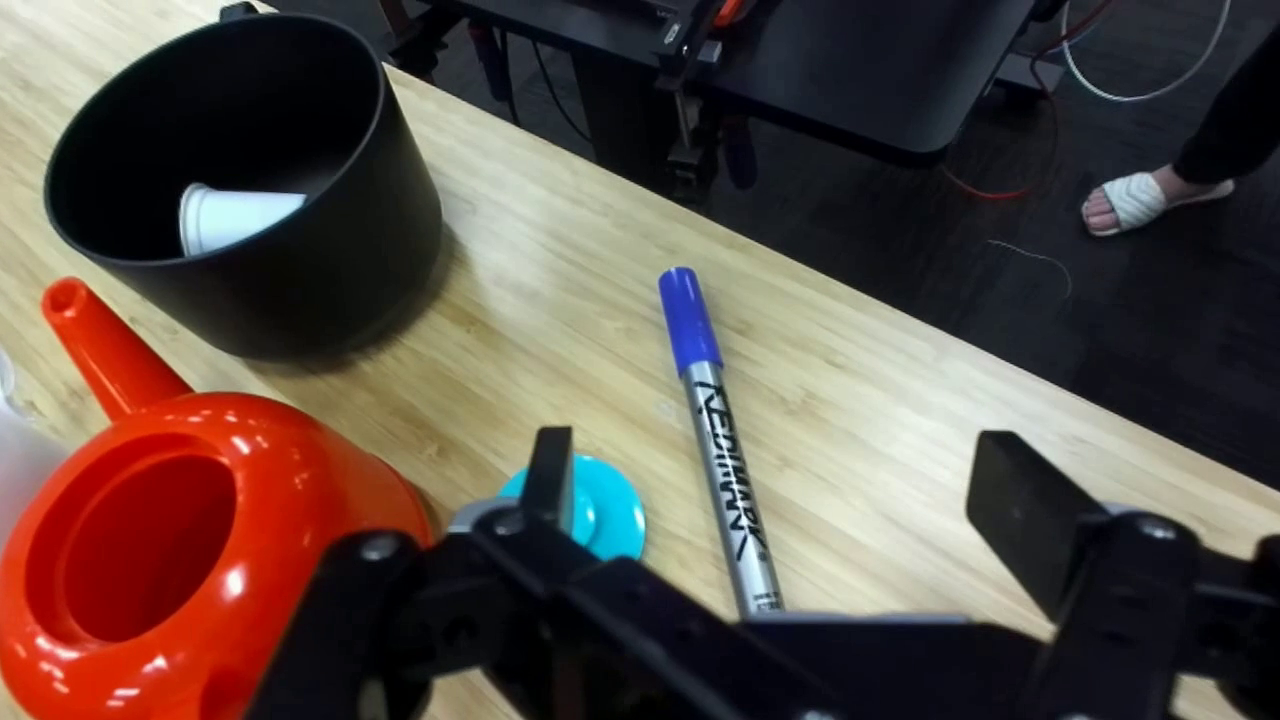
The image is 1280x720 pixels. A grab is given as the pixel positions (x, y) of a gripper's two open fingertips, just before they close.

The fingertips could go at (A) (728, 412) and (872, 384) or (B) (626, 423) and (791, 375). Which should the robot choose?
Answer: B

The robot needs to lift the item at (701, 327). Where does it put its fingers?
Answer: [[665, 438], [761, 416]]

